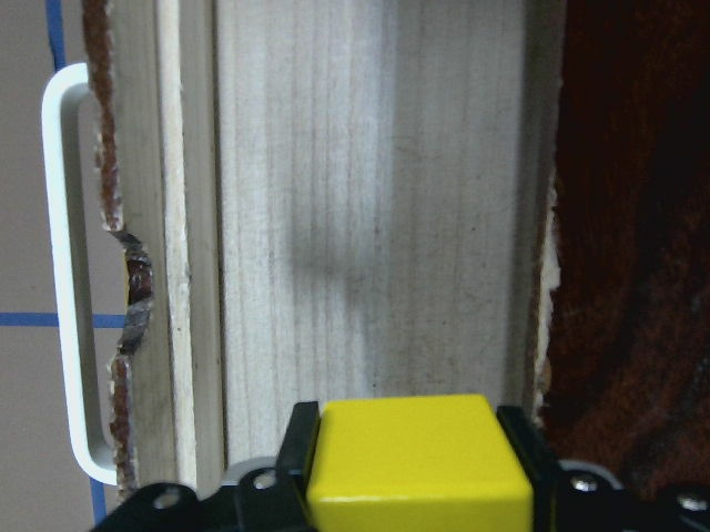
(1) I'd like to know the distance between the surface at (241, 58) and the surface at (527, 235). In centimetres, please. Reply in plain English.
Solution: Measured in 3D, the distance from the surface at (241, 58) to the surface at (527, 235) is 13.9 cm.
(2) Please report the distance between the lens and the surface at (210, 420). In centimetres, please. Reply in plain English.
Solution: The surface at (210, 420) lies at roughly 21.7 cm from the camera.
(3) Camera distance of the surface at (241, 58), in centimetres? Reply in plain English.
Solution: The camera is separated from the surface at (241, 58) by 20.9 cm.
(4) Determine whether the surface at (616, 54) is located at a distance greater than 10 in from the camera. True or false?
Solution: False
